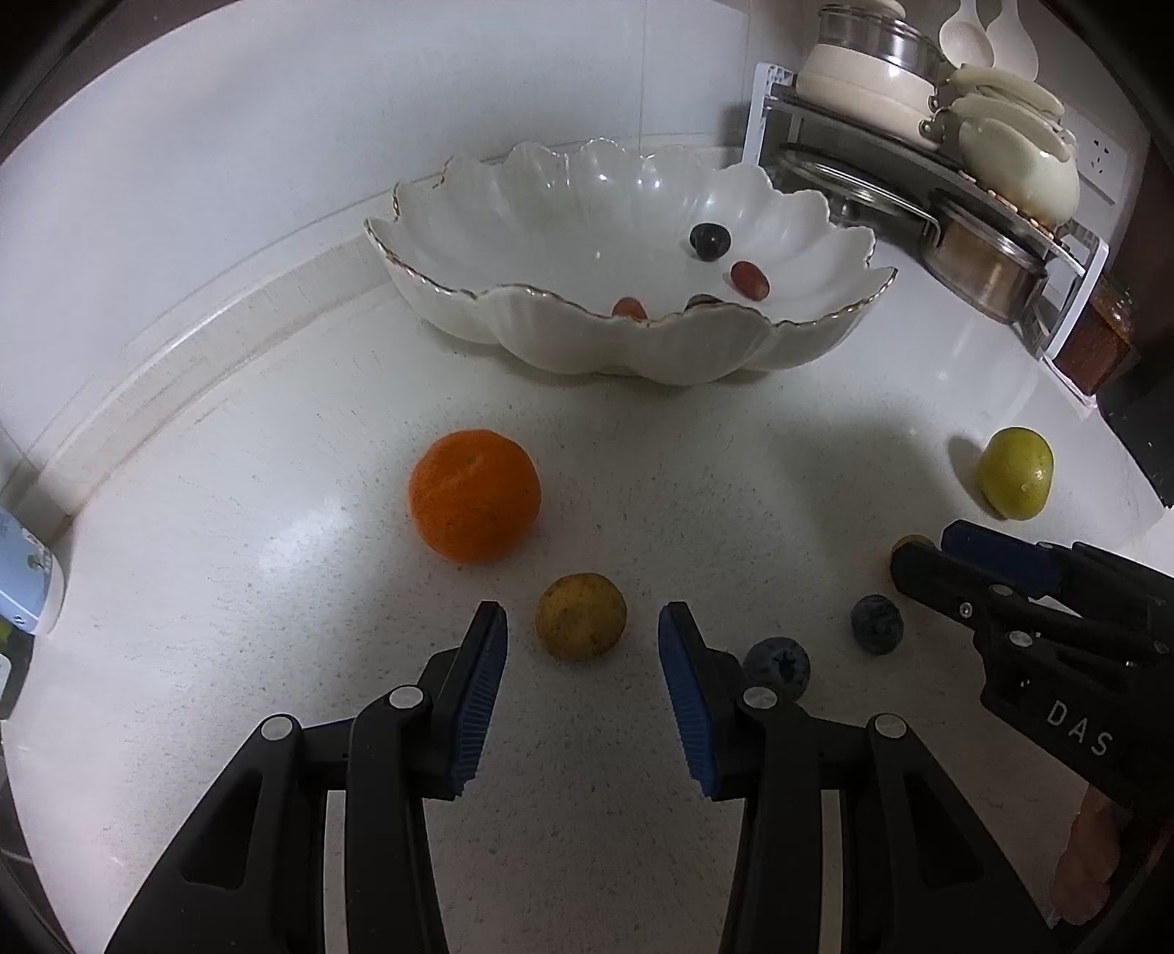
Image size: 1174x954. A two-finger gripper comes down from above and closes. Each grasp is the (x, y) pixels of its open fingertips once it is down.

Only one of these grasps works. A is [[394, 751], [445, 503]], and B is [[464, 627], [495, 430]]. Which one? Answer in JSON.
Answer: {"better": "B", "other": "finger_hits_object"}

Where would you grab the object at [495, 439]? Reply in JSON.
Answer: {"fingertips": [[395, 547], [570, 485]]}

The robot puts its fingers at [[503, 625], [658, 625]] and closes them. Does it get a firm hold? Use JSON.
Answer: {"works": true}

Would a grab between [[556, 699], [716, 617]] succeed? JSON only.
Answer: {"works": false, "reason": "slips"}

